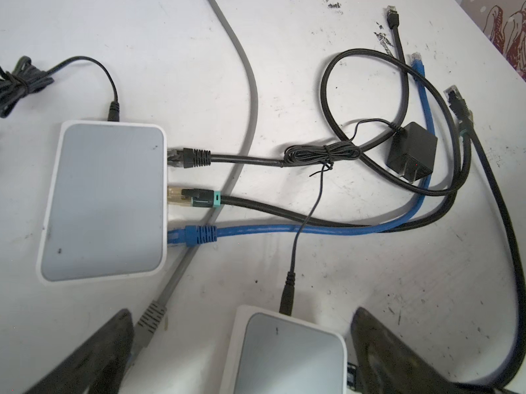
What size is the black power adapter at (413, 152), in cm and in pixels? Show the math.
Physical size ≈ 5.6 cm
Opposite edges: (399, 174), (428, 131)
Size in the image = √((428 − 399)² + (174 − 131)²) = 52 px
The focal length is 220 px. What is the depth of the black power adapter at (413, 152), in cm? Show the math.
Distance = focal length × physical size / size in the image = 220 × 5.6 / 52 = 23.7 cm
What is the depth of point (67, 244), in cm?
13.1
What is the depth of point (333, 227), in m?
0.200
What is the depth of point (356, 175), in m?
0.232
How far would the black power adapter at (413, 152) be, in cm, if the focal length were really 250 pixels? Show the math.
Distance = focal length × physical size / size in the image = 250 × 5.6 / 52 = 26.9 cm
